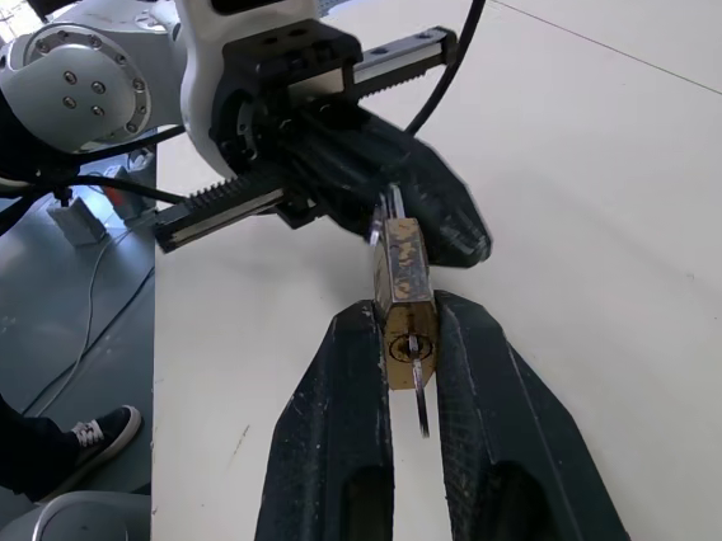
<question>Give the pixel coordinates of the brass padlock.</question>
<answer>(403, 281)</answer>
<question>Measure the spot at (313, 149) to the spot at (256, 380), straight line. Answer in cm. Answer in a sentence.</question>
<answer>In the real scene, the spot at (313, 149) and the spot at (256, 380) are separated by 14.3 centimetres, point to point.</answer>
<question>Which is closer: the spot at (259, 137), the spot at (421, 203)? Answer in a sentence.</question>
<answer>Checking the spot at (259, 137) against the spot at (421, 203), the one with less depth is the spot at (421, 203).</answer>
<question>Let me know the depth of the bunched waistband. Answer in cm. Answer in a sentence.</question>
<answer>I'd need a view that shows the bunched waistband, and this one doesn't.</answer>
